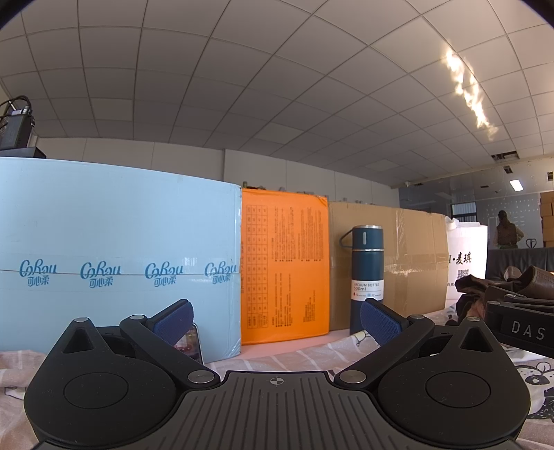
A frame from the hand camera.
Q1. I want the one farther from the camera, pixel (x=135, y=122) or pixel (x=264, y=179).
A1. pixel (x=264, y=179)

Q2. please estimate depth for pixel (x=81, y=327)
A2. 7 centimetres

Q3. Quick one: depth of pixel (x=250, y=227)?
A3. 43 centimetres

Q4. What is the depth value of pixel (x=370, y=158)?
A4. 437 centimetres

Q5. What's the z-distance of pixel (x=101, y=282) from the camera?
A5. 24 centimetres

